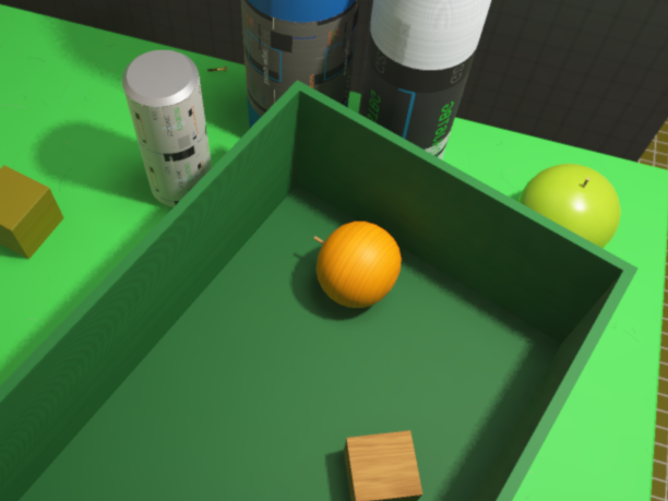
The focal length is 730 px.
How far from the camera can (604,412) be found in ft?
1.76

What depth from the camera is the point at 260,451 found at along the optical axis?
1.657 ft

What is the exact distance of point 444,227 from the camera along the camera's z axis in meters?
0.54

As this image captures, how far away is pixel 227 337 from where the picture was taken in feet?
1.79

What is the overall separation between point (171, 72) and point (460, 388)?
30.5cm

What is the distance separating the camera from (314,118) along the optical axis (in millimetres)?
531

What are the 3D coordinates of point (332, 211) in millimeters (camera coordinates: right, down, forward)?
(-2, -33, 607)

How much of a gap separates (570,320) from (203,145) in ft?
0.98

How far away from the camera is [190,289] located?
54.0 cm

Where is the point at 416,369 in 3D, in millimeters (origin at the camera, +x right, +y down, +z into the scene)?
(61, 88, 542)

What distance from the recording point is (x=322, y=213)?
0.60 meters

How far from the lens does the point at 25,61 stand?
67.4 centimetres

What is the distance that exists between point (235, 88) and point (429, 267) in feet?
0.82

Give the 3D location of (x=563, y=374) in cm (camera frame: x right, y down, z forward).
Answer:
(13.3, 7.2, 43.1)

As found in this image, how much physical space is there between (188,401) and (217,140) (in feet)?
0.78

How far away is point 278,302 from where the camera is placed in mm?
562
